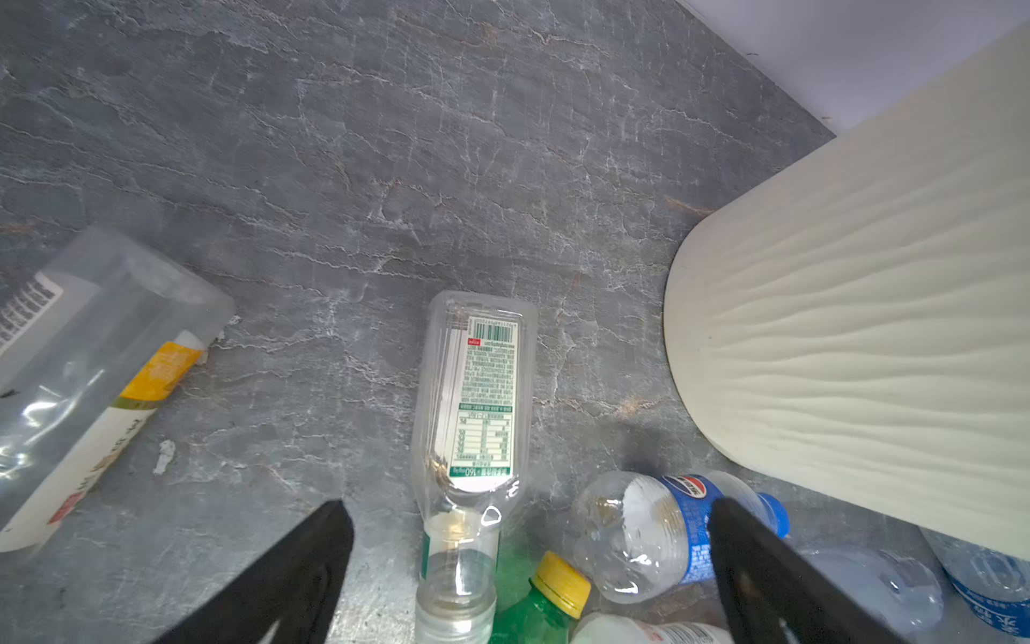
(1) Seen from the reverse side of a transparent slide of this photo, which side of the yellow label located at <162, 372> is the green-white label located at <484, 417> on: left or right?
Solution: left
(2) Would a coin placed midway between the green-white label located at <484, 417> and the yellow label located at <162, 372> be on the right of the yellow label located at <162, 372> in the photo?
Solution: yes
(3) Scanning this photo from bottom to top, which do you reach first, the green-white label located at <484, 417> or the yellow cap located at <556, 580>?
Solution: the yellow cap
